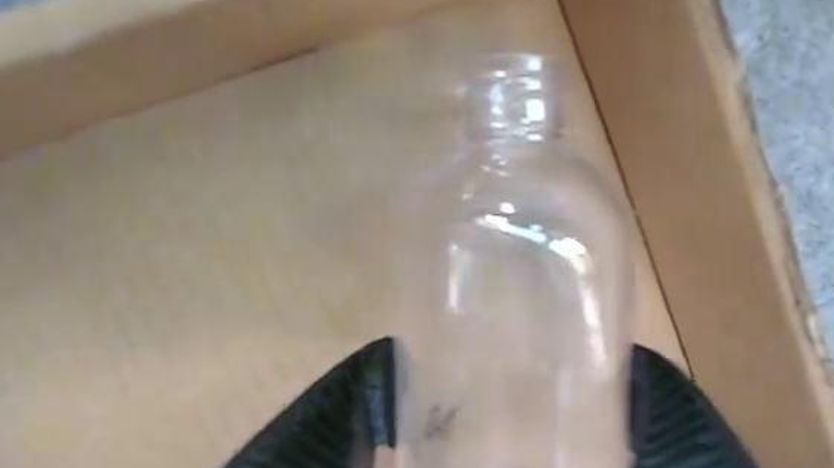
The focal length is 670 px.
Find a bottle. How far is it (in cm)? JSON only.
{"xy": [513, 461], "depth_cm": 12.9}
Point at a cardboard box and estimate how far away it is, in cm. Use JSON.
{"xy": [202, 165], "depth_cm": 12.5}
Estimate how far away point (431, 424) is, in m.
0.128
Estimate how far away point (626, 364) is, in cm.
13.1
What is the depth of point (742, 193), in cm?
11.0
